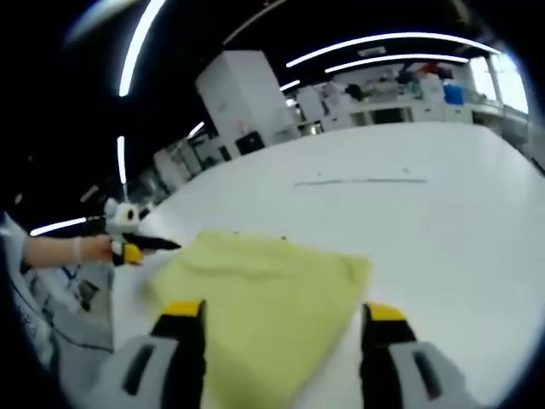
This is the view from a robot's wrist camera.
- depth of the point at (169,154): 462.2 centimetres
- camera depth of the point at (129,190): 381.4 centimetres
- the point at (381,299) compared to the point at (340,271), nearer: The point at (381,299)
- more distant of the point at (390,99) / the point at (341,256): The point at (390,99)
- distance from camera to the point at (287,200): 37.7 centimetres
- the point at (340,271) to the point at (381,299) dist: 5.5 centimetres
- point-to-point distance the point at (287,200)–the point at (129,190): 572.3 centimetres
